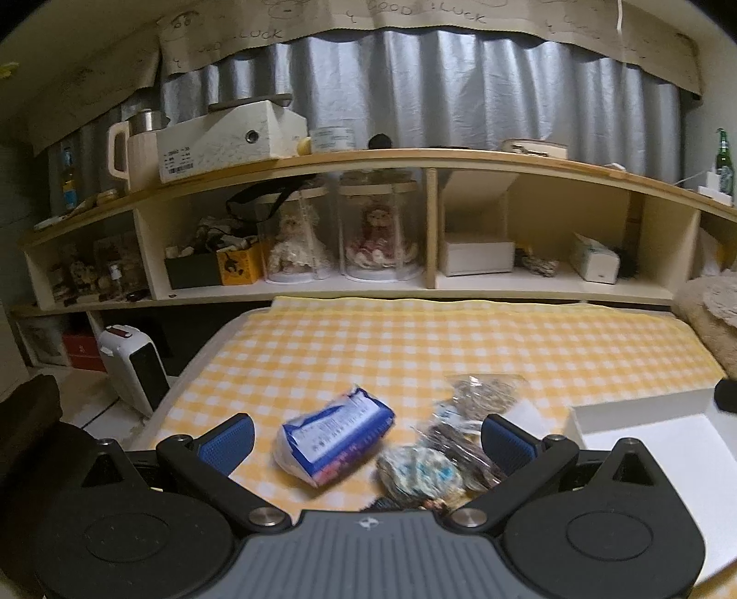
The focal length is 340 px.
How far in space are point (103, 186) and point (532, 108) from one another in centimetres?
138.8

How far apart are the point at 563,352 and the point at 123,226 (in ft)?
4.392

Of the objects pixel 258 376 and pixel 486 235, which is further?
pixel 486 235

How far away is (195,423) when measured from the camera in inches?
15.95

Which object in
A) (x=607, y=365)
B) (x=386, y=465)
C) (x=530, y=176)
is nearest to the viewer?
(x=386, y=465)

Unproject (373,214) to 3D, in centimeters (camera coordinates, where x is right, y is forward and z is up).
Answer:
(1.4, 75.7, 28.0)

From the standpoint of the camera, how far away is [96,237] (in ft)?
3.165

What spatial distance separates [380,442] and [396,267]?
442 mm

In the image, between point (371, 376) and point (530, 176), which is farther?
point (530, 176)

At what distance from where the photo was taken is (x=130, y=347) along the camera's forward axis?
2.132 feet

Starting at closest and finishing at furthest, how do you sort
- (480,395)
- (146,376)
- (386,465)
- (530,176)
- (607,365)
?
(386,465), (480,395), (607,365), (146,376), (530,176)

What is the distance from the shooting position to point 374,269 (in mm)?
756

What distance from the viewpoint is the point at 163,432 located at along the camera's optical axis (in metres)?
0.387

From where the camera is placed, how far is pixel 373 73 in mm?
742

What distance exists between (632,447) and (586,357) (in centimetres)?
53.2

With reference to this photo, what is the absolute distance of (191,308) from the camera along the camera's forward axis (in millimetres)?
799

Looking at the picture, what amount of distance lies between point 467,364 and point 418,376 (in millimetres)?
85

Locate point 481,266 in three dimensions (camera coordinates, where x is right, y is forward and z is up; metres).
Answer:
(0.261, 0.749, 0.160)

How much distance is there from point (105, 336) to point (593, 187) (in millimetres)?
1360

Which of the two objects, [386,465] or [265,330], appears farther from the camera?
[265,330]

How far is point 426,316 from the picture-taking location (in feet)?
2.103

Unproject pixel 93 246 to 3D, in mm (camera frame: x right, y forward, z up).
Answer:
(-1038, 960, 341)

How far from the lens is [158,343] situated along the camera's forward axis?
0.855 meters
